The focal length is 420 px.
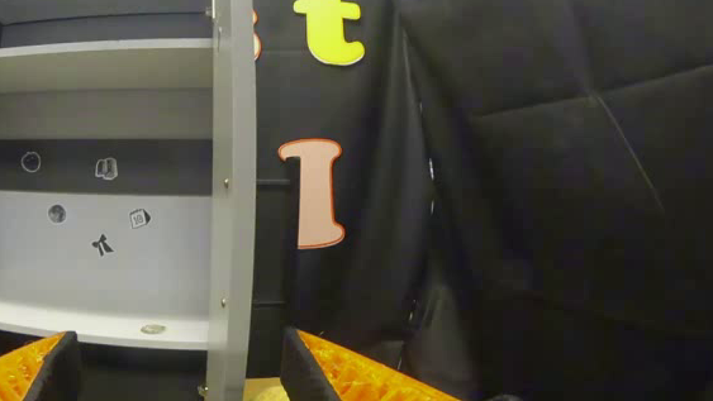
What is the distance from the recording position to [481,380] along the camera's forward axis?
0.864 metres

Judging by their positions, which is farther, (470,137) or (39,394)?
(470,137)

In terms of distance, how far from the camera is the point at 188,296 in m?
0.631

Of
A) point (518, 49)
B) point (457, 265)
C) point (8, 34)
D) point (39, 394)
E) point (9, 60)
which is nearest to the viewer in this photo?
point (39, 394)

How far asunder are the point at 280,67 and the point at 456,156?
53.3 centimetres

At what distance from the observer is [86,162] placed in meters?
0.582

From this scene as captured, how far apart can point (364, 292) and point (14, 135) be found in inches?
37.13

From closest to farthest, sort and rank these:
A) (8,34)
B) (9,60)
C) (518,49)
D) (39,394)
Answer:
(39,394) → (9,60) → (8,34) → (518,49)

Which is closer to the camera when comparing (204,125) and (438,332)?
(204,125)

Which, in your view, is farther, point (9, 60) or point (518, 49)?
point (518, 49)

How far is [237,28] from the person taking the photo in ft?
0.722

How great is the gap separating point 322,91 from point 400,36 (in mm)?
342

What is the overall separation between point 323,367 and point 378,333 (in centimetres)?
103.1

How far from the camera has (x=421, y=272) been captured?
43.84 inches

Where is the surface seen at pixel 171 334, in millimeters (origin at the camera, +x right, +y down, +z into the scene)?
(-217, 200, 453)

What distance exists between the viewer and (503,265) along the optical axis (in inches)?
33.65

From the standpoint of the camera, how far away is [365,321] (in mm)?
1092

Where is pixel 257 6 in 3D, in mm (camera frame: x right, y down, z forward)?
(-242, -632, 1033)

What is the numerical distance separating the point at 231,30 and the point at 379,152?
90.9cm

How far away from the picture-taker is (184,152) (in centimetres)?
65.1

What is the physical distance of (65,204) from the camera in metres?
0.569

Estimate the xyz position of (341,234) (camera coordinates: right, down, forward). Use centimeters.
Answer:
(-3.8, 10.2, 108.7)

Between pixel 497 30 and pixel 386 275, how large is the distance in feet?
2.401
